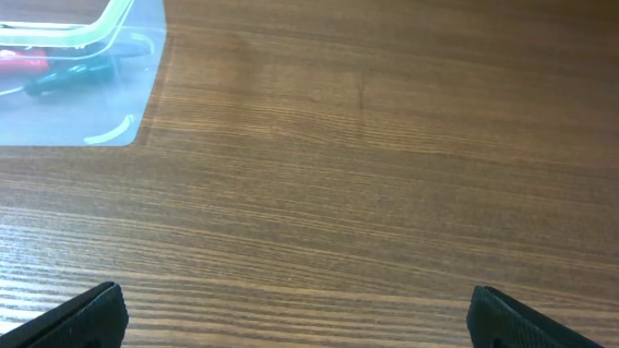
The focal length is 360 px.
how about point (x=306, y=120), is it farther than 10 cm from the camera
Yes
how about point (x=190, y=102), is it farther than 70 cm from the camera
No
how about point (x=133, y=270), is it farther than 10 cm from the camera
Yes
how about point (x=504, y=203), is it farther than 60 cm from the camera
No
